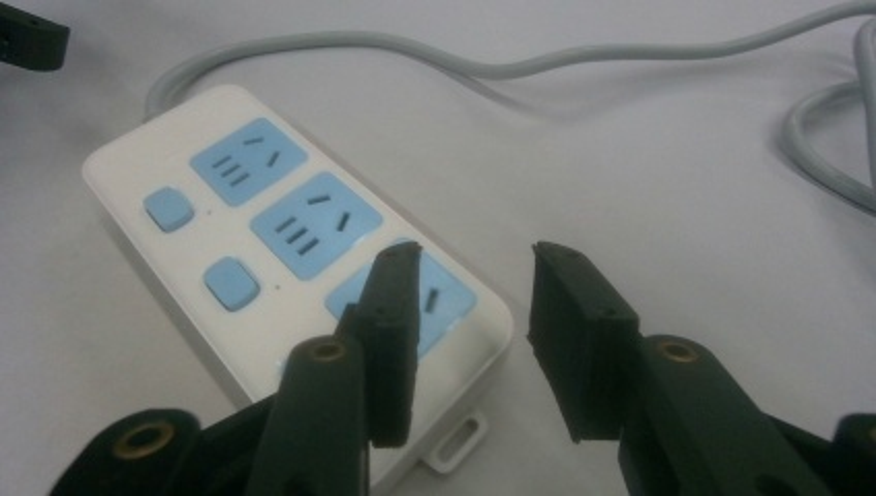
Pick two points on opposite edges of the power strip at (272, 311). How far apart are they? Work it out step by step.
Actual span ≈ 8.3 cm
Endpoints: (219, 377), (371, 192)
Apparent span = sqrt((371 - 219)^2 + (377 - 192)^2) = 239 px
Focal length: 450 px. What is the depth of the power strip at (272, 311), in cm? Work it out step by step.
Depth = focal length * actual span / apparent span = 450 * 8.3 / 239 = 15.6 cm
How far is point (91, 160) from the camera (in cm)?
17.1
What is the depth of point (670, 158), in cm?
20.3
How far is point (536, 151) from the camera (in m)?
0.21
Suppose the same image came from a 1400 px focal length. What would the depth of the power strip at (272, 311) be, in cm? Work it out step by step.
Depth = focal length * actual span / apparent span = 1400 * 8.3 / 239 = 48.6 cm
